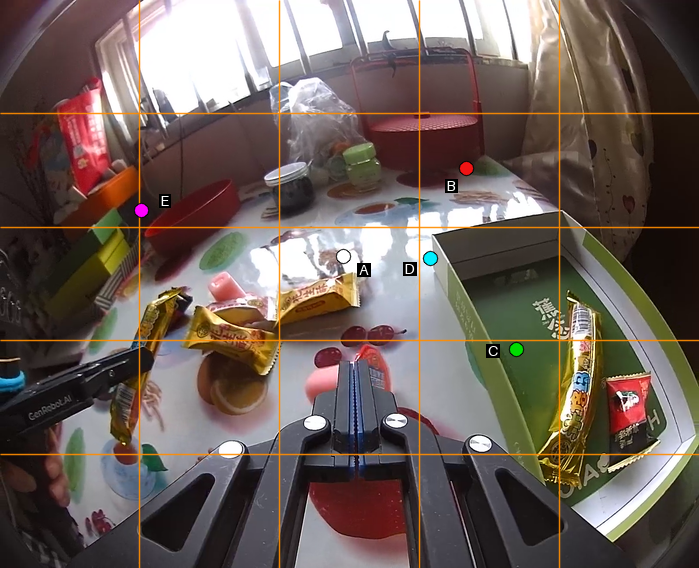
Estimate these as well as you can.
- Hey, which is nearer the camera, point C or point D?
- point C
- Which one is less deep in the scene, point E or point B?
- point B
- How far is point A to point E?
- about 691 mm
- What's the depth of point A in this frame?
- about 277 mm
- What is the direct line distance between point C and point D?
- about 118 mm
